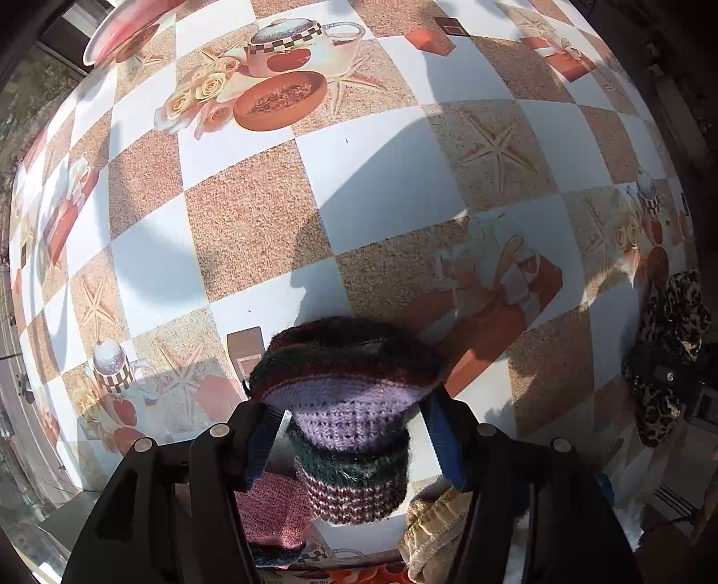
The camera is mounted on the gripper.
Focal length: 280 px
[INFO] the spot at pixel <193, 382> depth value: 12.4 cm.
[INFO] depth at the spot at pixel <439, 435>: 8.4 cm.
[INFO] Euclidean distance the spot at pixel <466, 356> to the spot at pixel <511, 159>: 10.4 cm.
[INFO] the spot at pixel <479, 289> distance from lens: 11.7 cm.
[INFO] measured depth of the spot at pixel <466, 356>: 12.0 cm.
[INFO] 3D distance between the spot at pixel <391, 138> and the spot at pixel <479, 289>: 8.2 cm.
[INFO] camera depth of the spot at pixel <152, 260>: 12.0 cm.
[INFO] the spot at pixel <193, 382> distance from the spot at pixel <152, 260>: 7.0 cm.
